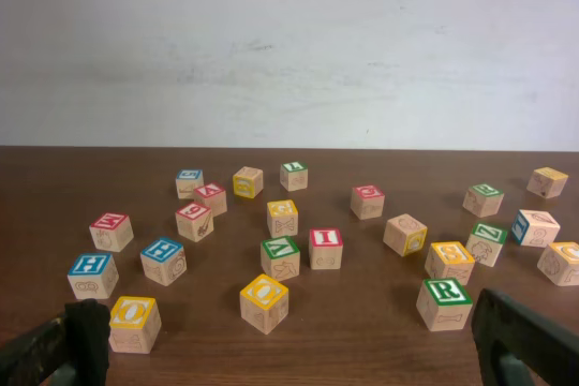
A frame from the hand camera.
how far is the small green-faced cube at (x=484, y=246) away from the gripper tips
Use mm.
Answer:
Approximately 337 millimeters
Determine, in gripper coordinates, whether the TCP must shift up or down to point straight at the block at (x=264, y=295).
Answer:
Down
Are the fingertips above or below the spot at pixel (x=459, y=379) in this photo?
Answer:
Above
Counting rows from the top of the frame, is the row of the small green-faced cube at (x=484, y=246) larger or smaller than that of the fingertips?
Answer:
Smaller
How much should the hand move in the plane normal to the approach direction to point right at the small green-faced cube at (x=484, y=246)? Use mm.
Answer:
210 millimeters to the right, 134 millimeters down
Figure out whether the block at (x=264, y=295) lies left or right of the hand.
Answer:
Left
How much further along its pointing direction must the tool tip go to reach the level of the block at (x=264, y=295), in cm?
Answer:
Approximately 15.1 centimeters
